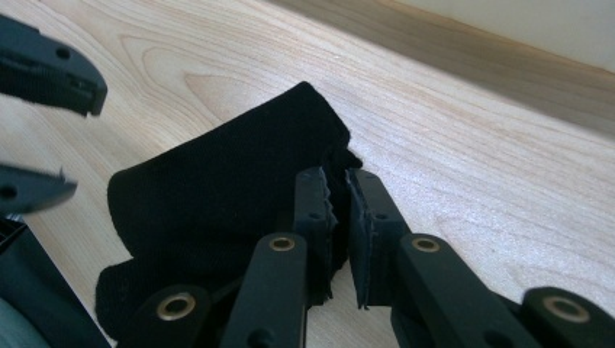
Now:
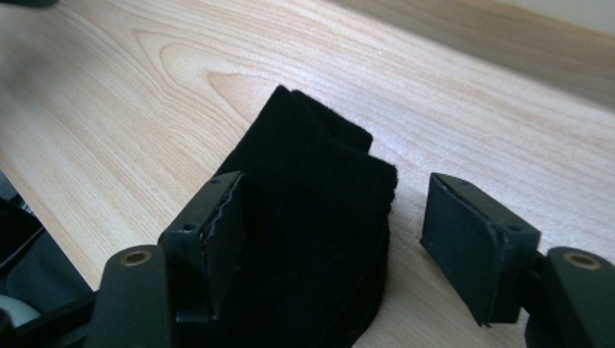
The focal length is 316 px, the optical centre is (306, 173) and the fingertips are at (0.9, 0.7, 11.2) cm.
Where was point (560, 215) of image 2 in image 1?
[486, 200]
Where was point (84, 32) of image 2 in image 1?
[74, 36]
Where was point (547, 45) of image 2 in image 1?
[479, 52]
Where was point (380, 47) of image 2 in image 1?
[338, 52]
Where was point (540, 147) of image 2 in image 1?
[470, 140]
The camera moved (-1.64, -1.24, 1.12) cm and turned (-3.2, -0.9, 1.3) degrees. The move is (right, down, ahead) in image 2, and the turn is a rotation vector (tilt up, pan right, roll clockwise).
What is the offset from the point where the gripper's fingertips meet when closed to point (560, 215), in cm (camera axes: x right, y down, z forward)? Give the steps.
In image 1: (486, 200)
Lens distortion: small
Corrected for the turn = (486, 200) rotated by (3.2, 0.9, -1.3) degrees = (492, 178)
Parallax in x = 492 − 560 = -68 px
Pixels from centre = 492 − 306 = 186 px
Depth = (focal length × move right − pixels from centre × move ahead) ÷ parallax = (316 × (-1.64) − 186 × 1.12) ÷ (-68) = (-518.24 − 208.32) ÷ (-68) = -726.56 ÷ (-68) = 10.7 cm
Right of the camera = (x − centre x) × depth ÷ focal length = (560 − 306) × 10.7 ÷ 316 = 8.6 cm
Down from the camera = (y − centre y) × depth ÷ focal length = (215 − 173) × 10.7 ÷ 316 = 1.4 cm
From the fingertips = (right, down, depth) − fingertips = (8.6, 1.4, 10.7) − (0.9, 0.7, 11.2) = (7.7, 0.7, -0.5) cm
Would the fingertips close on that exact spot? no
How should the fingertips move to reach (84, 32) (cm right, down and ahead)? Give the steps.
In image 1: (74, 36)
Lens distortion: small
Corrected for the turn = (74, 36) rotated by (3.2, 0.9, -1.3) degrees = (72, 22)
Parallax in x = 72 − 84 = -12 px
Pixels from centre = 72 − 306 = -234 px
Depth = (focal length × move right − pixels from centre × move ahead) ÷ parallax = (316 × (-1.64) − (-234) × 1.12) ÷ (-12) = (-518.24 − (-262.08)) ÷ (-12) = -256.16 ÷ (-12) = 21.3 cm
Right of the camera ≈ -15.1 cm
Down from the camera ≈ -9.6 cm
From the fingertips = (right, down, depth) − fingertips = (-15.1, -9.6, 21.3) − (0.9, 0.7, 11.2) = (-16.0, -10.3, 10.1) cm
Would the fingertips close on that exact spot? no
